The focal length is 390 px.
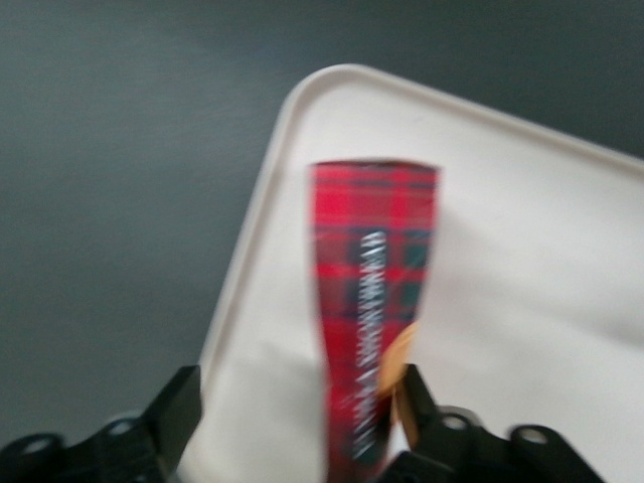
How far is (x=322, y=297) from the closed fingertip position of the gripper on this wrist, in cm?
5.2

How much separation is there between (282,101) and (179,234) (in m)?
0.101

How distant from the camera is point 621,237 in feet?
0.708

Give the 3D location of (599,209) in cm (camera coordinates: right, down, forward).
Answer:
(15.2, -2.1, 21.5)

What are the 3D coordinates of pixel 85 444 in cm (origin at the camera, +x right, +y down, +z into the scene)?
(-6.7, 5.6, 10.9)

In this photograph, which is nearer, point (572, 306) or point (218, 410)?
point (572, 306)

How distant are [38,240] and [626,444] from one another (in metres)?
0.376

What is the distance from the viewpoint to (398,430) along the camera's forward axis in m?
0.230

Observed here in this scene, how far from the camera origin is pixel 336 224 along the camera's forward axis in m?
0.123

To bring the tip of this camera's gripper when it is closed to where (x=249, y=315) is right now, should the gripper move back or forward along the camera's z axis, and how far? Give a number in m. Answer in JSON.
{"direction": "forward", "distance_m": 0.074}

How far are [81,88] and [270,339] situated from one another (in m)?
0.189

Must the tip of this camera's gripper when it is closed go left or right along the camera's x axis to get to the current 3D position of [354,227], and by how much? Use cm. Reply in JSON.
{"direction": "right", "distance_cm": 2.1}

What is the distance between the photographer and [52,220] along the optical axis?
242 millimetres

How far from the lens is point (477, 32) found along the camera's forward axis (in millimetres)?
212

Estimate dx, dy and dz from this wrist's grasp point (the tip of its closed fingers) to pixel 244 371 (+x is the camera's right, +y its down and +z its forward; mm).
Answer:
(-38, 25, 78)

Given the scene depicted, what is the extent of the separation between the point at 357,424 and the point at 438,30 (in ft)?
0.669

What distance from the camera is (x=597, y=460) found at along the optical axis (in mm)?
229

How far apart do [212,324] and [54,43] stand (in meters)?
0.192

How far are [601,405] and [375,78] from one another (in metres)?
0.228

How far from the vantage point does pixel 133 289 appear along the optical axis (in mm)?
244

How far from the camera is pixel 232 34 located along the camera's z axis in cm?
22.3

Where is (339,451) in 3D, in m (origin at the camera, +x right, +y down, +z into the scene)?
(0.005, 0.069, 0.131)

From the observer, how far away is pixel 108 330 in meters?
0.248

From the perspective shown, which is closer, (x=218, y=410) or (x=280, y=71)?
(x=280, y=71)

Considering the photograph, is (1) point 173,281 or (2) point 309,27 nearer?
(2) point 309,27
